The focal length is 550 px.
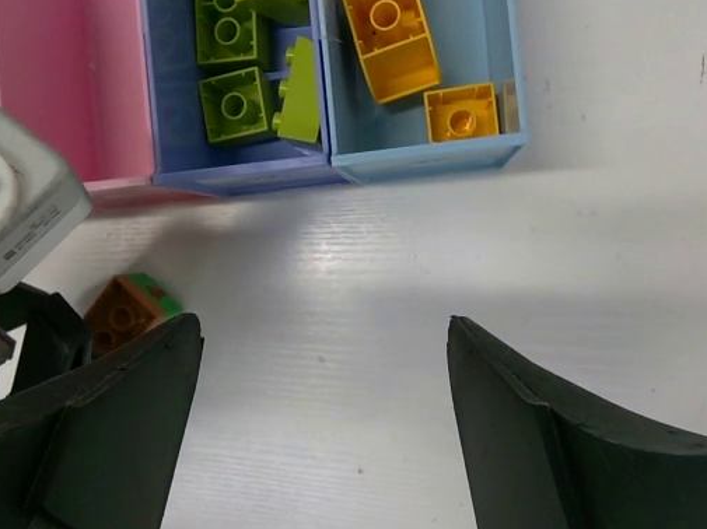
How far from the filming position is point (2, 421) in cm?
7.6

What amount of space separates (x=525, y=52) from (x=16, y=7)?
0.805 feet

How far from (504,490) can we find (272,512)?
0.232 metres

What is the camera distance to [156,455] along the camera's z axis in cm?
11.7

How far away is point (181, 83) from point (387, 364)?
17.0 centimetres

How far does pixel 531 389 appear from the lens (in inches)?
3.71

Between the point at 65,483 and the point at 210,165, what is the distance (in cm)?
21.0

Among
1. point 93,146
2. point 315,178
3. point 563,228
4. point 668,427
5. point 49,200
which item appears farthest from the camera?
point 93,146

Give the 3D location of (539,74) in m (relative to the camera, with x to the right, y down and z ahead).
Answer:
(0.091, -0.093, 0.269)

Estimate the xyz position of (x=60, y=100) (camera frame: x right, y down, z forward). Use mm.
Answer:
(-150, -84, 276)

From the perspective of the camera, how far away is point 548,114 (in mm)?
268

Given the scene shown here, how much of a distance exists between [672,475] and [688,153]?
10.12 inches

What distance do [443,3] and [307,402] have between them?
21.6cm

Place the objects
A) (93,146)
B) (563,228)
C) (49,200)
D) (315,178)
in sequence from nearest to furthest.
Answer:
(49,200), (315,178), (563,228), (93,146)

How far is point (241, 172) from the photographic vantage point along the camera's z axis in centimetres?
21.7

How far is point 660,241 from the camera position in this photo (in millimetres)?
262

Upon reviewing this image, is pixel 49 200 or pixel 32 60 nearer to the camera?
pixel 49 200

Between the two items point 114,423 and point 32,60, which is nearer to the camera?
point 114,423

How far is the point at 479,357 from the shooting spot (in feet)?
0.377

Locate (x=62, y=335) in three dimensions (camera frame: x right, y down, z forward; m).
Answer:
(-0.097, 0.024, 0.180)

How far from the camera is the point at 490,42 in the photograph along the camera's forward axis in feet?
0.842

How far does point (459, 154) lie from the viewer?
0.218 metres

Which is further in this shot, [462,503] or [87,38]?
[87,38]
